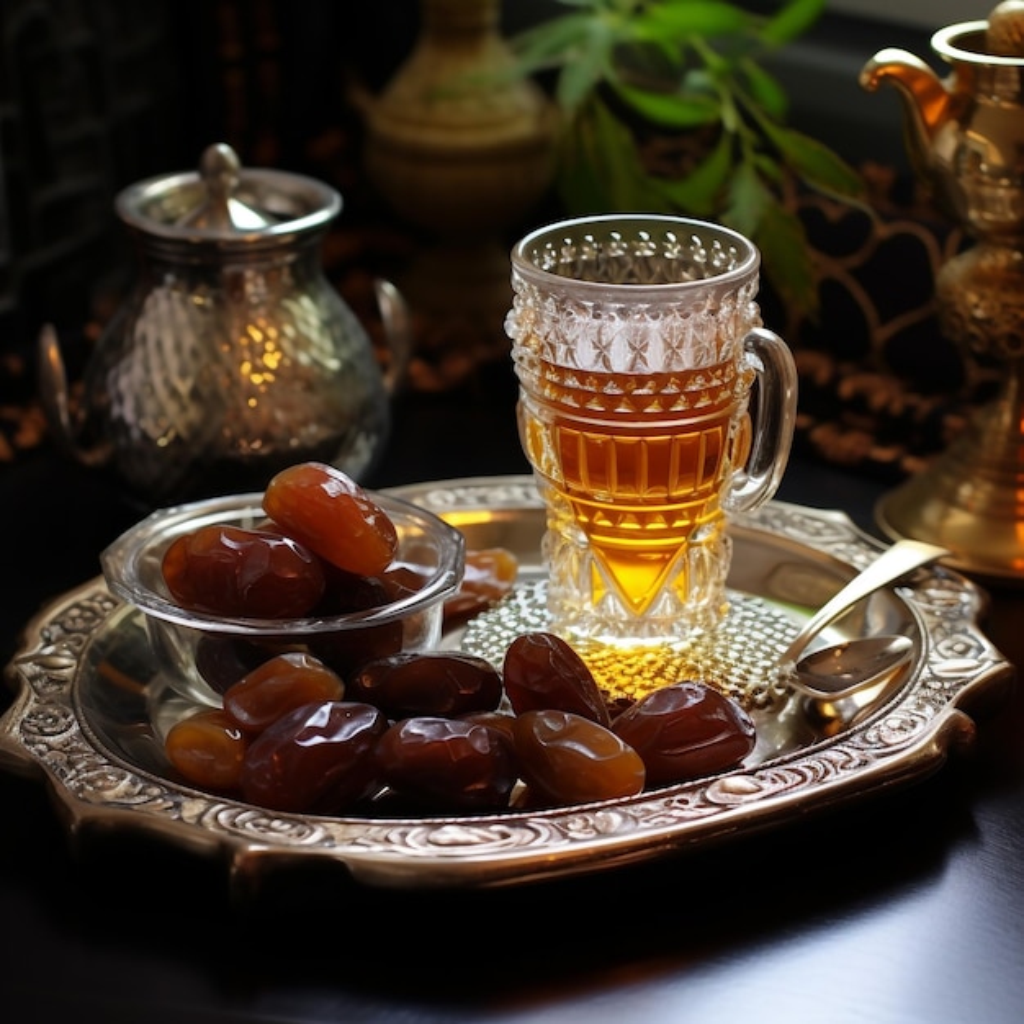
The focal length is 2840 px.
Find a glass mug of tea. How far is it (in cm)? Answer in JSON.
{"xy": [643, 421], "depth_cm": 79.8}
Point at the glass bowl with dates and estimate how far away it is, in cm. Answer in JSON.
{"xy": [287, 578], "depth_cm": 75.3}
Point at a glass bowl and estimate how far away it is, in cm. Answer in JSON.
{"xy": [254, 642], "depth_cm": 76.6}
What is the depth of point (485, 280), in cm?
113.0
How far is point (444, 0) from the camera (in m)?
1.092
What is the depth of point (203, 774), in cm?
73.5
